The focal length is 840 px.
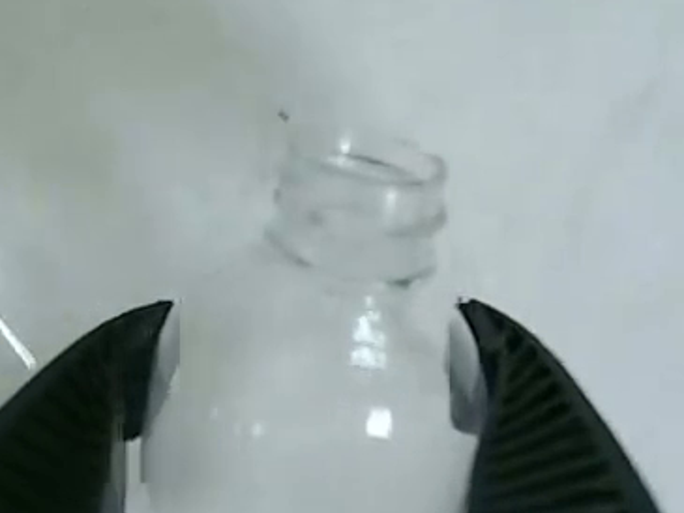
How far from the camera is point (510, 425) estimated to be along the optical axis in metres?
0.107

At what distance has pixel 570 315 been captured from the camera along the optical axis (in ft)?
0.585

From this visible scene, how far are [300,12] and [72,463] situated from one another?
0.291 ft

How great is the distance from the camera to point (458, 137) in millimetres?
162

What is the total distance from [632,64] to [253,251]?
3.16 inches

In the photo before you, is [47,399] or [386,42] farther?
[386,42]

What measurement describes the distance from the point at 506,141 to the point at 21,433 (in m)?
0.104

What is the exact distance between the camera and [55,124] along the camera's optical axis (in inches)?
5.79

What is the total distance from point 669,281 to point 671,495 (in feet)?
0.172

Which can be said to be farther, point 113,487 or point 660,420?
point 660,420

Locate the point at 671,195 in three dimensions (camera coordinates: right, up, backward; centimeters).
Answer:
(6.6, 1.2, -17.4)

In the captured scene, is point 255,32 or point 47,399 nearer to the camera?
point 47,399

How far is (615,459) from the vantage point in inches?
3.96

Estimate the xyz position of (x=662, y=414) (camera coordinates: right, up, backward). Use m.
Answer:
(0.069, -0.034, -0.190)

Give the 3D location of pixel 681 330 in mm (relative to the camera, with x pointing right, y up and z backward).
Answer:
(71, -16, -184)

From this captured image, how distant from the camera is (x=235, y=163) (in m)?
0.155

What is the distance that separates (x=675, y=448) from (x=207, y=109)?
0.127 meters

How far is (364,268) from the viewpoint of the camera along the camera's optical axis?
0.160 meters

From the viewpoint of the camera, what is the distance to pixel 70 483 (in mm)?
95

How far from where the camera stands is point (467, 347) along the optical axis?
0.129 metres

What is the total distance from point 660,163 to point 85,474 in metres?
0.127
